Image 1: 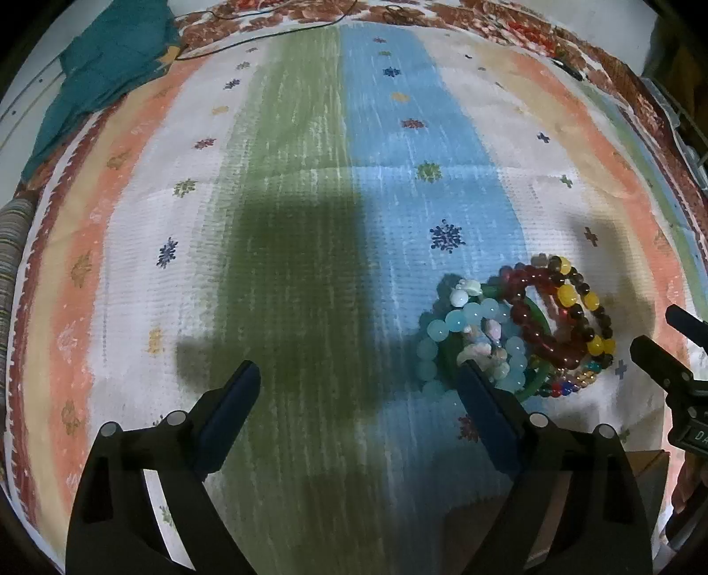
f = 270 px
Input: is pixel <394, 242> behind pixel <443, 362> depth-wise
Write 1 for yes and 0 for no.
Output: 1
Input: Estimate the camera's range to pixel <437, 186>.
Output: roughly 180 millimetres
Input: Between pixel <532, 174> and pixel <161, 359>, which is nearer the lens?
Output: pixel <161, 359>
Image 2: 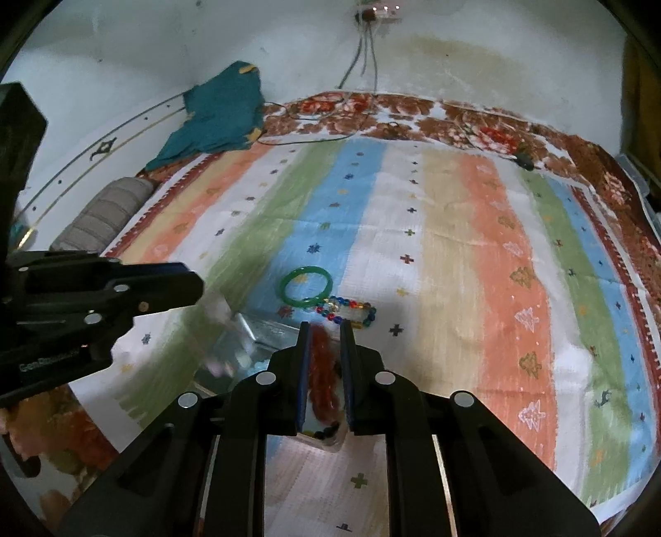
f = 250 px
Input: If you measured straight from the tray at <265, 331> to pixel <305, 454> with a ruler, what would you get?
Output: roughly 132 millimetres
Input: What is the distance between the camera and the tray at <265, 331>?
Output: roughly 247 millimetres
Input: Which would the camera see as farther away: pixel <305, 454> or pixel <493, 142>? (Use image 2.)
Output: pixel <493, 142>
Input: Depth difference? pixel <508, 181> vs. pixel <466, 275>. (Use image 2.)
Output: roughly 162 millimetres
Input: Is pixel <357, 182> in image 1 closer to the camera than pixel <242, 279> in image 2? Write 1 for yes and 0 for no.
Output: 1
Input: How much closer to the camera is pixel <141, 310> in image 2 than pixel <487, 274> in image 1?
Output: 72 millimetres
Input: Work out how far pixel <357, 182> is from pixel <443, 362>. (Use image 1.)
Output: roughly 131 millimetres
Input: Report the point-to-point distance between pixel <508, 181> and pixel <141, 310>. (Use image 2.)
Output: roughly 698 millimetres
